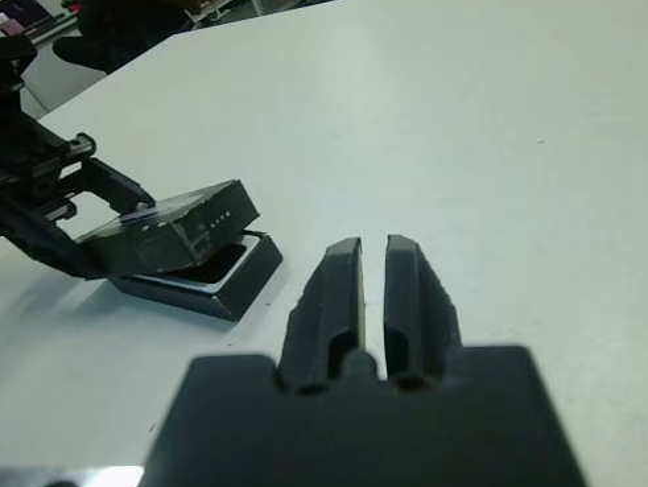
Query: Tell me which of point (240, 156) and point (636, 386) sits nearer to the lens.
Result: point (636, 386)
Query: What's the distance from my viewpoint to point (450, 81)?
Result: ~13.1 inches
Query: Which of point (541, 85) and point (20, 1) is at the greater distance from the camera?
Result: point (20, 1)
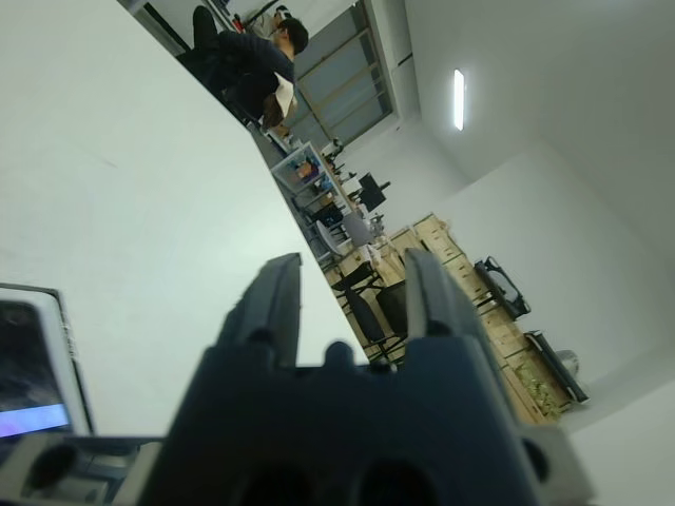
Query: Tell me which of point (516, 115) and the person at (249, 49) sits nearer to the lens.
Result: the person at (249, 49)
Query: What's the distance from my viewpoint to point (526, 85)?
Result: ~115.6 inches
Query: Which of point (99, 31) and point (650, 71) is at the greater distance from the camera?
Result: point (650, 71)
